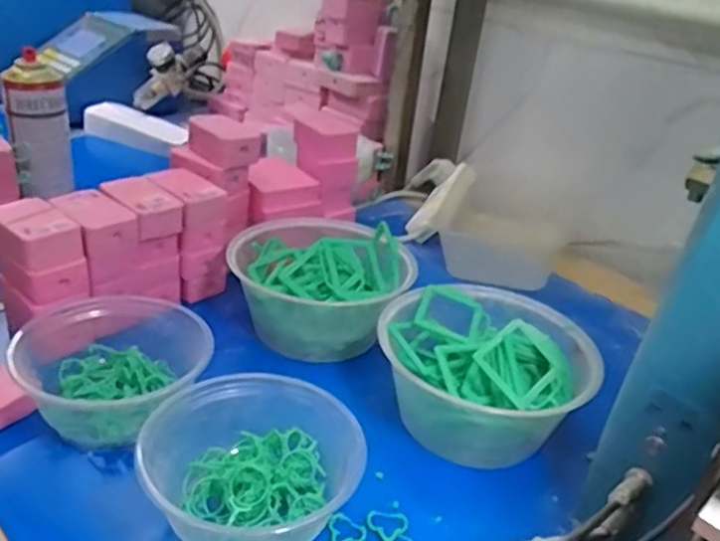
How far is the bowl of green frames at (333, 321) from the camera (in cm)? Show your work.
Edge pixels: (227, 265), (417, 265)
Real size ≈ 17.7 cm
Size in pixels = 417 - 227 = 190 px
Focal length ≈ 660 px
Distance from the camera = focal length · real size / size in pixels = 660 · 17.7 / 190 = 61.5 cm
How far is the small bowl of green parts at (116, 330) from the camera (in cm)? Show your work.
Edge pixels: (6, 355), (213, 355)
Real size ≈ 15.8 cm
Size in pixels = 213 - 6 = 207 px
Distance from the camera = focal length · real size / size in pixels = 660 · 15.8 / 207 = 50.4 cm
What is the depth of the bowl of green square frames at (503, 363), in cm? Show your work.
Edge pixels: (391, 373), (604, 373)
Real size ≈ 17.0 cm
Size in pixels = 604 - 391 = 213 px
Distance from the camera = focal length · real size / size in pixels = 660 · 17.0 / 213 = 52.7 cm
